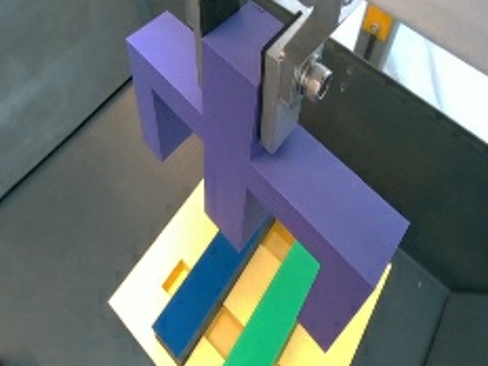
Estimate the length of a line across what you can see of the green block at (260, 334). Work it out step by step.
Physical size ≈ 3.6 cm
Endpoints: (247, 328), (282, 346)
Size in the image = √((282 - 247)² + (346 - 328)²) = 39 px
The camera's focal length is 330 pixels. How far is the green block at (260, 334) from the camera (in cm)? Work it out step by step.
Depth = focal length × physical size / size in the image = 330 × 3.6 / 39 = 30.5 cm
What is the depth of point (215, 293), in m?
0.34
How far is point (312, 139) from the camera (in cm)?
15.3
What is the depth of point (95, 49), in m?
0.54
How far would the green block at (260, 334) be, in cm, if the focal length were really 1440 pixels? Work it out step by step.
Depth = focal length × physical size / size in the image = 1440 × 3.6 / 39 = 132.9 cm
